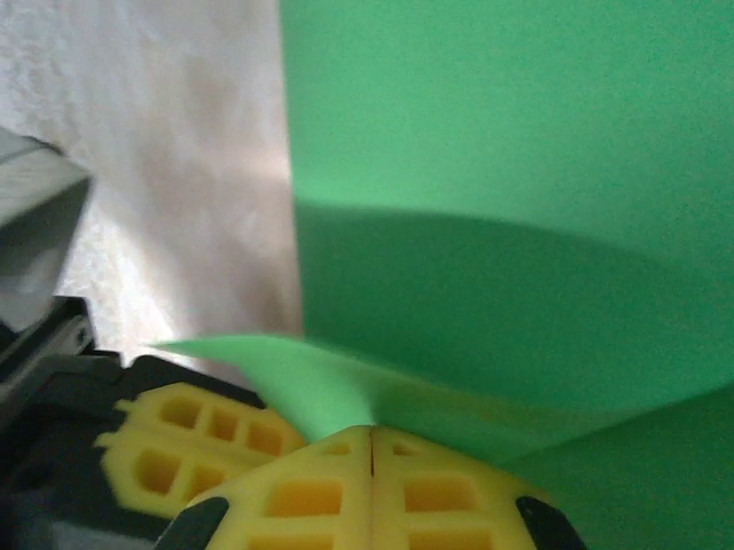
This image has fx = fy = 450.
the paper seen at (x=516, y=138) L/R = right
